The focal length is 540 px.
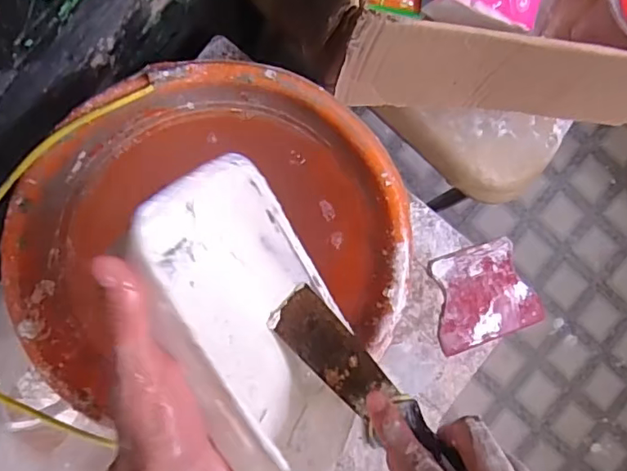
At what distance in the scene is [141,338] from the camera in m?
0.253

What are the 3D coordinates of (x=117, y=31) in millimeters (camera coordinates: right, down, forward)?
(-160, -166, 441)

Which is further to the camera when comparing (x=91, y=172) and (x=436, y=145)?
(x=436, y=145)

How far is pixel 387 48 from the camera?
1.234 feet

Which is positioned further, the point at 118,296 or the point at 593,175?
the point at 593,175

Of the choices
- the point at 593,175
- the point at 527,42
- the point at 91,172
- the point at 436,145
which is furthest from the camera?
the point at 593,175

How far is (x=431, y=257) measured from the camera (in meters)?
0.596

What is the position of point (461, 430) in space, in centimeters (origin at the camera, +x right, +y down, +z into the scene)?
(7.6, 10.0, 28.1)

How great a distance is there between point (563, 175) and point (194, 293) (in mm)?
954

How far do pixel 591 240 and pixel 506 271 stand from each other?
0.593 meters

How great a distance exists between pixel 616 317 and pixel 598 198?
25.0 cm

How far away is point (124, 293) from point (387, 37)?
0.773 ft

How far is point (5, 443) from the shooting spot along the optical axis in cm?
45.1

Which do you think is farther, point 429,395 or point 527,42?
point 429,395

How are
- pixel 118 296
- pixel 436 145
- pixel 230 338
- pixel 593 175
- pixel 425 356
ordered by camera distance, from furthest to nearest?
1. pixel 593 175
2. pixel 425 356
3. pixel 436 145
4. pixel 230 338
5. pixel 118 296

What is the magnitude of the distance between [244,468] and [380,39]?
0.277 m

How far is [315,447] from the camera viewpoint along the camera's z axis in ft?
1.024

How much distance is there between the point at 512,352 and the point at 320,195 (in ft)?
2.604

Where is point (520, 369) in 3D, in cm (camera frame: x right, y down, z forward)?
(41.7, 26.8, 109.1)

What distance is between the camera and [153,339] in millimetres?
258

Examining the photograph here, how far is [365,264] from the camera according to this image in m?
0.442

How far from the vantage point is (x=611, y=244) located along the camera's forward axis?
108.1 centimetres

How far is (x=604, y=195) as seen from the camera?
3.532 feet
